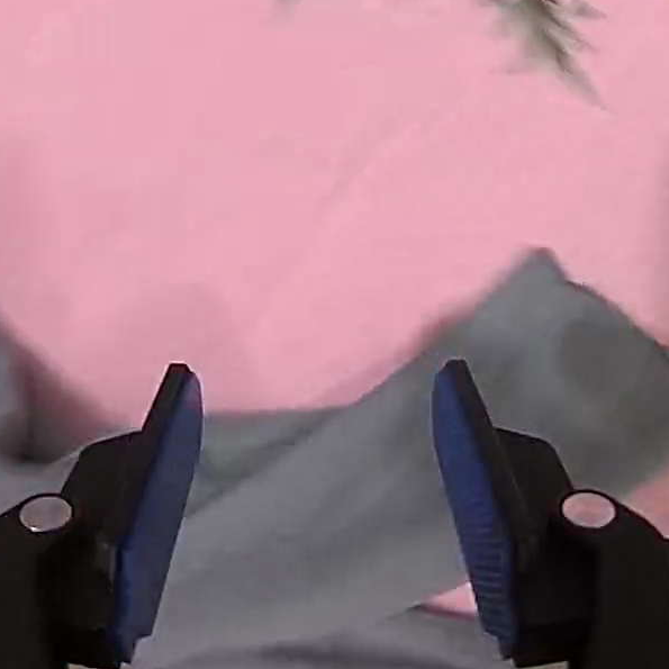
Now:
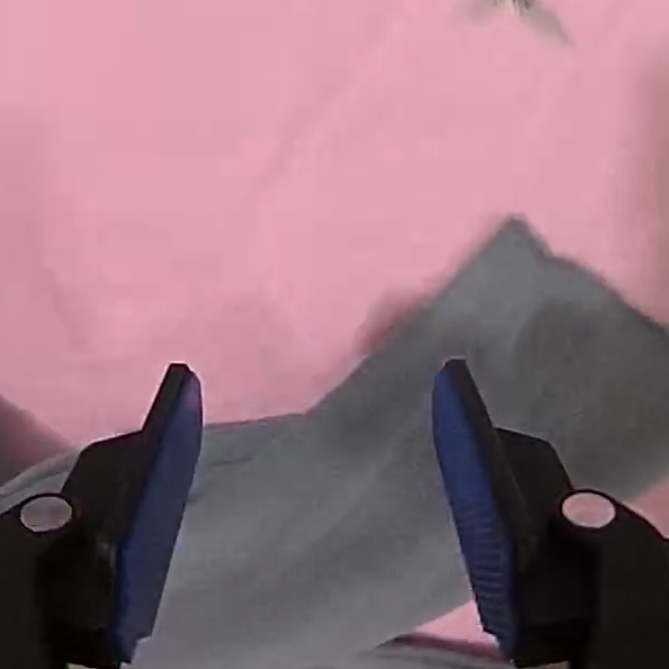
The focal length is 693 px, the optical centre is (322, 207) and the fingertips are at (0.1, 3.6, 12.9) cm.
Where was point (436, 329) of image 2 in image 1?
[471, 339]
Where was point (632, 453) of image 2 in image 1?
[626, 457]
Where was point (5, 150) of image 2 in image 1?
[72, 155]
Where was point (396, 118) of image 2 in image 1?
[443, 156]
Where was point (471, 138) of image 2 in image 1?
[508, 178]
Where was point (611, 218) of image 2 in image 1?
[624, 254]
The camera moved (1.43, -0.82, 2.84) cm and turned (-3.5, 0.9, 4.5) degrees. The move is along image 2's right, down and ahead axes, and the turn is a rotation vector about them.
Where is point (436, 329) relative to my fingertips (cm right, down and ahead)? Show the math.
Same point in image 1: (471, 339)
Lens distortion: small
Without the rotation = (471, 339) rotated by (3.5, -0.9, -4.5) degrees = (466, 284)
Disparity in y = 284 - 329 = -45 px
Pixels from centre = 284 - 207 = 77 px
Depth = (focal length · move down - pixels from centre · move ahead) / disparity = (693 · (-0.82) - 77 · 2.84) / (-45) = (-568.26 - 218.68) / (-45) = -786.94 / (-45) = 17.5 cm
Right of the camera = (x - centre x) · depth / focal length = (436 - 322) · 17.5 / 693 = 2.9 cm
Down from the camera = (y - centre y) · depth / focal length = (329 - 207) · 17.5 / 693 = 3.1 cm
Offset = (right, down, depth) - fingertips = (2.9, 3.1, 17.5) - (0.1, 3.6, 12.9) = (2.8, -0.5, 4.6) cm
Would closing now pinch that exact spot? no
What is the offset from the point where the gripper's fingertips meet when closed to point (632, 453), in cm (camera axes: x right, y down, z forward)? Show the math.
Same point in image 1: (626, 457)
Lens distortion: significant, but it mostly cancels in the depth
Without the rotation = (626, 457) rotated by (3.5, -0.9, -4.5) degrees = (624, 385)
Disparity in y = 385 - 453 = -68 px
Pixels from centre = 385 - 207 = 178 px
Depth = (focal length · move down - pixels from centre · move ahead) / disparity = (693 · (-0.82) - 178 · 2.84) / (-68) = (-568.26 - 505.52) / (-68) = -1073.78 / (-68) = 15.8 cm
Right of the camera ≈ 8.1 cm
Down from the camera ≈ 6.3 cm
Offset = (right, down, depth) - fingertips = (8.1, 6.3, 15.8) - (0.1, 3.6, 12.9) = (8.0, 2.7, 2.9) cm
Would closing now pinch that exact spot? no
